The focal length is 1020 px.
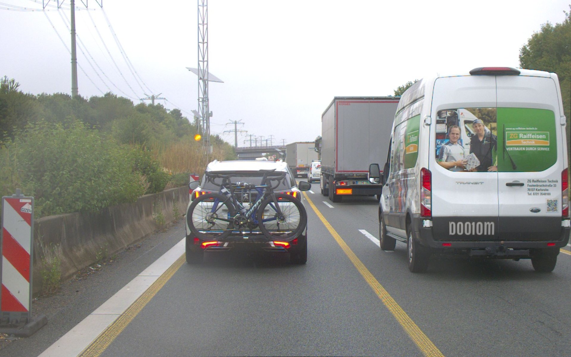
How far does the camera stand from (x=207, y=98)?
5610 cm

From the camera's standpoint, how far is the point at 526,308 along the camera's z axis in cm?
1074

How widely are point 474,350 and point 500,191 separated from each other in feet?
15.3

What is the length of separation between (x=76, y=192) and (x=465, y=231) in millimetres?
5363

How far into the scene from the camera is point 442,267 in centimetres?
1353

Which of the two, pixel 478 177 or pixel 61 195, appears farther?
pixel 61 195

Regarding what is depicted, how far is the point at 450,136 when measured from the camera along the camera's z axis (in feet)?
42.2

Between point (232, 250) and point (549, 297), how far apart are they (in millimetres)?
4272

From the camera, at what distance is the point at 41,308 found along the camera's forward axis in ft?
35.0

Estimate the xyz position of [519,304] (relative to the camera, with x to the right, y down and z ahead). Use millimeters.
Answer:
(2588, 1413, 11187)

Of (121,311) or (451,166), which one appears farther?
(451,166)

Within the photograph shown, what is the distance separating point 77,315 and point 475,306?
13.8 feet

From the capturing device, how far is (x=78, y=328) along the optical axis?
31.0ft

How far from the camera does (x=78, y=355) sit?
26.7 ft

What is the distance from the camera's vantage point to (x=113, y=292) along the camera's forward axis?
12.1 metres

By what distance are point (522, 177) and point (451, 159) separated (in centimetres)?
92

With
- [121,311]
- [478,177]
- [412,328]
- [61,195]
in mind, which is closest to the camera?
[412,328]

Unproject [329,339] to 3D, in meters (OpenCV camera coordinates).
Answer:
(0.41, 1.43, 8.94)

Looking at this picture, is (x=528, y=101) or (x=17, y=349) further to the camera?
(x=528, y=101)

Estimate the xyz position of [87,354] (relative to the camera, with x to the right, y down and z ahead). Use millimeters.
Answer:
(-1564, 1425, 8134)

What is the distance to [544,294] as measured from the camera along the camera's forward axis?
1265 cm

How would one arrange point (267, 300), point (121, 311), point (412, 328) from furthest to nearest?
point (267, 300) → point (121, 311) → point (412, 328)

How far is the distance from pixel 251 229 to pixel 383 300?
113 inches
